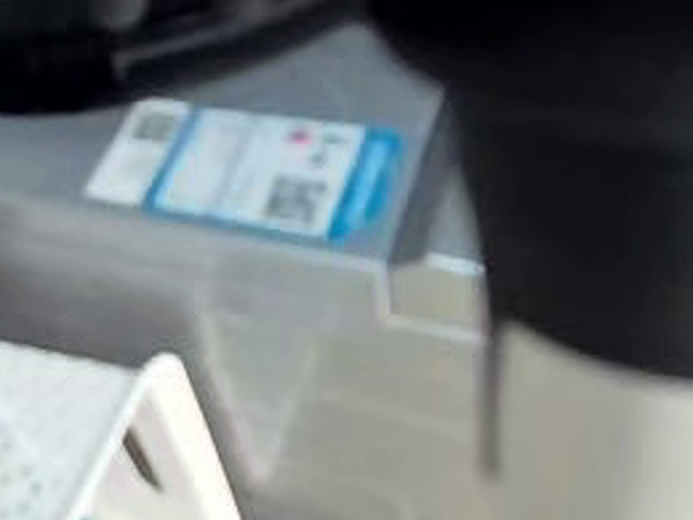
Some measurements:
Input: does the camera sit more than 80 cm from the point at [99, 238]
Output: no
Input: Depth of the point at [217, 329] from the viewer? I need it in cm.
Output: 36.1 cm
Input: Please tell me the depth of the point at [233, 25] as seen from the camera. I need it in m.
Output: 0.383 m
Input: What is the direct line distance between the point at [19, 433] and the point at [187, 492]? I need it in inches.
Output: 4.9 in
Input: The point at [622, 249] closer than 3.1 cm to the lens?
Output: no
